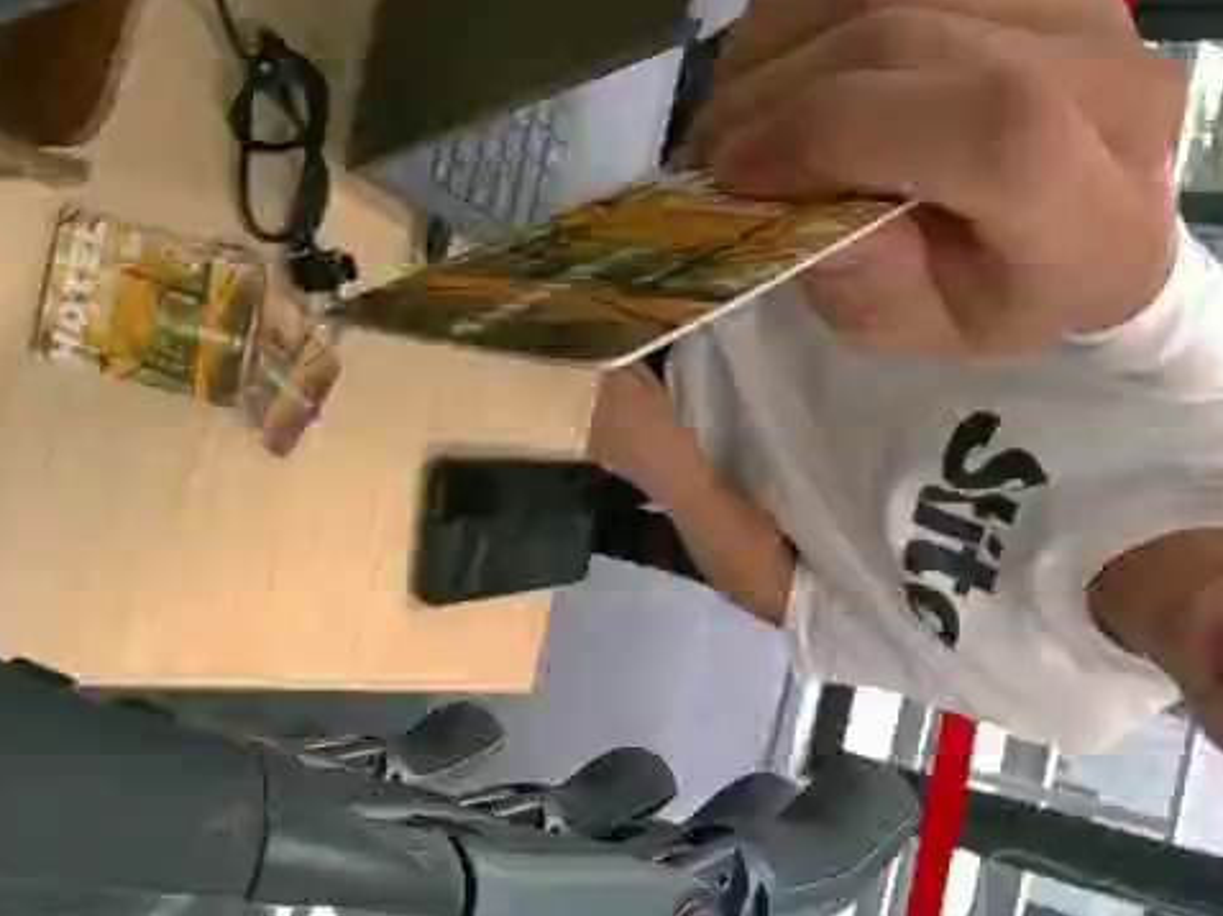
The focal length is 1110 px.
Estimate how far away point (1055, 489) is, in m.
0.736
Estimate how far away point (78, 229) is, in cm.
37.7
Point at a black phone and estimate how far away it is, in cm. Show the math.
Pixel: (510, 507)
Opposite edges: (510, 459), (510, 592)
Size in pixels = 592 - 459 = 133 px
True size ≈ 7.7 cm
Distance from the camera = focal length * true size / size in pixels = 1110 * 7.7 / 133 = 64.3 cm
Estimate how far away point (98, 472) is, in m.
0.404
